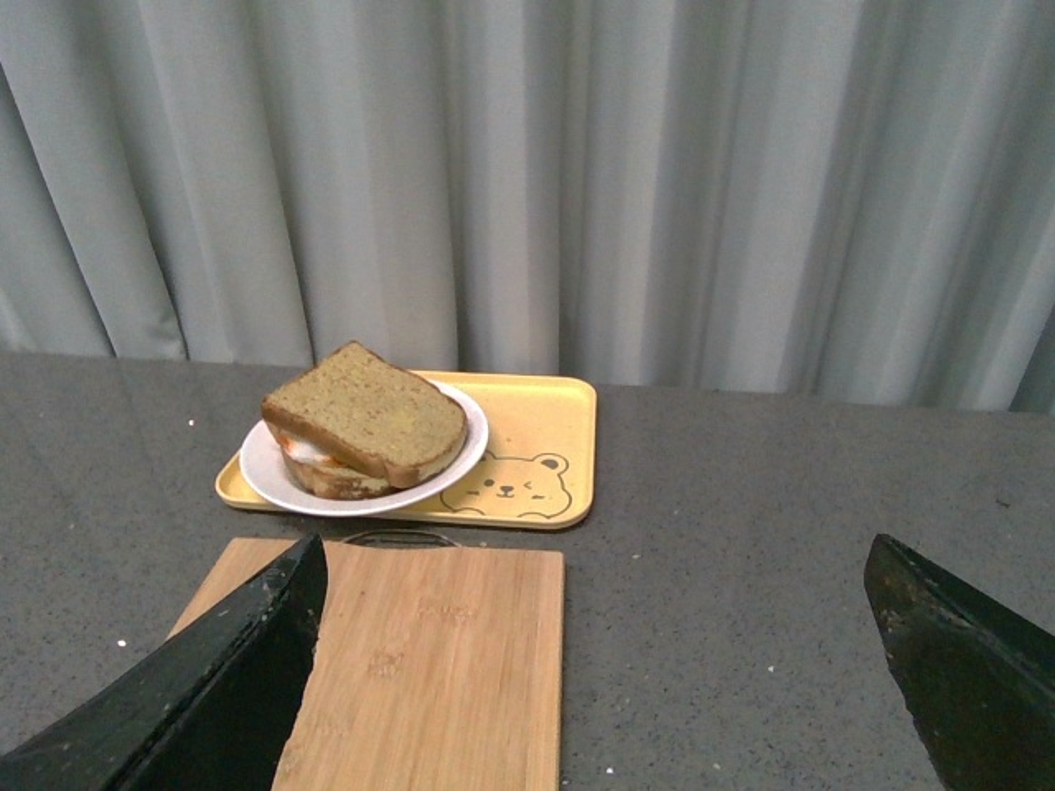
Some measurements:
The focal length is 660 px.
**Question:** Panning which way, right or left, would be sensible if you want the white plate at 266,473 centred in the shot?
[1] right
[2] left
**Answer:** [2]

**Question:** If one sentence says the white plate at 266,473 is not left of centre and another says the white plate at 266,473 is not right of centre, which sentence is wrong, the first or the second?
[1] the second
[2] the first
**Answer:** [2]

